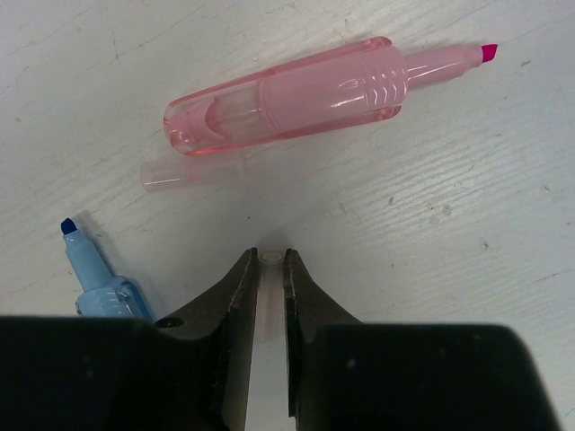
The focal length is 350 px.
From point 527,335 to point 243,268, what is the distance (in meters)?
0.131

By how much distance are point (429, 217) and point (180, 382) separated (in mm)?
120

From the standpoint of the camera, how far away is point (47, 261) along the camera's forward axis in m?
0.158

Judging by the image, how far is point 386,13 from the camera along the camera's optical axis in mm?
120

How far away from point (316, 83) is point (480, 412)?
108 millimetres

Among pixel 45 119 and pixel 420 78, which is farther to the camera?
pixel 45 119

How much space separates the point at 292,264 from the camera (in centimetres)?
12.5

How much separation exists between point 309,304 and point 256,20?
99 millimetres

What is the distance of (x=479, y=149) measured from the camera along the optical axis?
0.131 meters

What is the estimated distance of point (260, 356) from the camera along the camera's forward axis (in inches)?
6.57

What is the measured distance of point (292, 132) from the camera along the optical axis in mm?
123

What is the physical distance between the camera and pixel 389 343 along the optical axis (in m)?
0.033

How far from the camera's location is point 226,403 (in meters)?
0.070

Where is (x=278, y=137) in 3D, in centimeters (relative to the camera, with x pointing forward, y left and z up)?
(13.0, 0.3, 3.1)

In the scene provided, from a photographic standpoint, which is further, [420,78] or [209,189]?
[209,189]

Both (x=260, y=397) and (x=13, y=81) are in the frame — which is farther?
(x=260, y=397)

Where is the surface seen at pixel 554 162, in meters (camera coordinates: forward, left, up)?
(0.131, -0.101, 0.022)
